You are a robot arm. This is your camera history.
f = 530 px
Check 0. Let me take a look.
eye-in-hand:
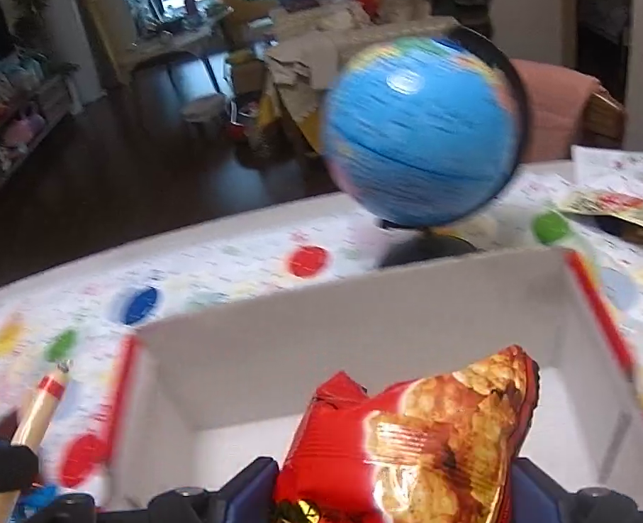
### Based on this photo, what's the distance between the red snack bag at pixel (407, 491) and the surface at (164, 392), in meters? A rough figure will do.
0.26 m

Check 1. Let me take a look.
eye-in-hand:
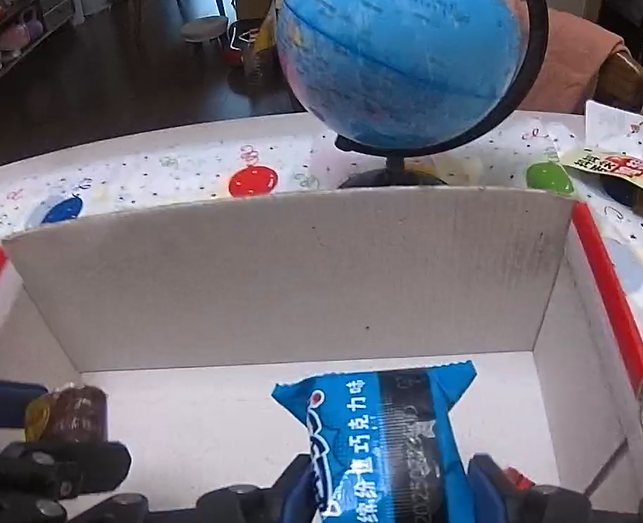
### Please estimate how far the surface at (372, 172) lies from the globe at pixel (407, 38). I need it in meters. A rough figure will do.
0.18 m

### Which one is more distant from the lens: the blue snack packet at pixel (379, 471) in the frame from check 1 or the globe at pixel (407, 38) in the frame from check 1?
the globe

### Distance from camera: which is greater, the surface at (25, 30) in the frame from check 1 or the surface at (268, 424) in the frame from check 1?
the surface at (25, 30) in the frame from check 1

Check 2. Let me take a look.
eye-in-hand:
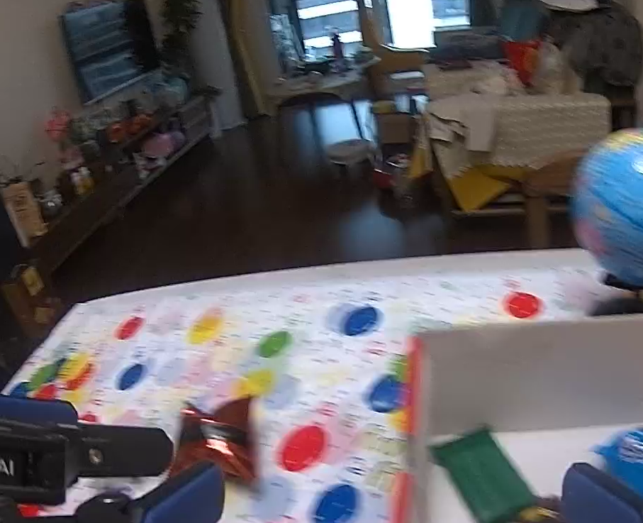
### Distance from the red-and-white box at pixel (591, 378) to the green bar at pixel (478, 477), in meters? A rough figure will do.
0.12 m

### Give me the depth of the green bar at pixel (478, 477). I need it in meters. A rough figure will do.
0.35 m

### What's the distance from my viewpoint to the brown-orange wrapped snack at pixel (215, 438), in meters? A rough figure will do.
0.41 m

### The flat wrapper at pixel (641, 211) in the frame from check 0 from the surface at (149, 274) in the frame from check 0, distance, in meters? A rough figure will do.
0.51 m

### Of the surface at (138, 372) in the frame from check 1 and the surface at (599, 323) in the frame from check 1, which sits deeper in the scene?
the surface at (138, 372) in the frame from check 1

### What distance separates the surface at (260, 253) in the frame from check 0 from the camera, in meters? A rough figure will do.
0.54 m

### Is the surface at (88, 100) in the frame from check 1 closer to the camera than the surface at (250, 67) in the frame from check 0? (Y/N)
Y

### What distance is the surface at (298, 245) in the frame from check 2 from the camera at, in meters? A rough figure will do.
2.45 m

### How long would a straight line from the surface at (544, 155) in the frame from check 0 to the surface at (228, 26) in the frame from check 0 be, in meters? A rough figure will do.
3.93 m

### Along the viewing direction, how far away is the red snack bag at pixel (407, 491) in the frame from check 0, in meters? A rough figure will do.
0.11 m

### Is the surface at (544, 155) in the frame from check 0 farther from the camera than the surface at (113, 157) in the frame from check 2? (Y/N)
N

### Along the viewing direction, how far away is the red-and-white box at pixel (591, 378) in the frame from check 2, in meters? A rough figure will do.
0.35 m

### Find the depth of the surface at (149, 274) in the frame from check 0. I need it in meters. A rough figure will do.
0.56 m

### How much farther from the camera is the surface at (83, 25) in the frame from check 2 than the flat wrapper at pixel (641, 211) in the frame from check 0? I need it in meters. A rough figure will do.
2.89 m

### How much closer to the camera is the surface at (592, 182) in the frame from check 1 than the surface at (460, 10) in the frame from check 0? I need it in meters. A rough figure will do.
1.41 m

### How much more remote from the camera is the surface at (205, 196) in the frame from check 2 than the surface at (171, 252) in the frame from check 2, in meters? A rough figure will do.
0.64 m

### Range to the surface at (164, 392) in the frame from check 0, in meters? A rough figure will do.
0.34 m

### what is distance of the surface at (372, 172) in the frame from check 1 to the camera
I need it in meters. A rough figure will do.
0.40 m

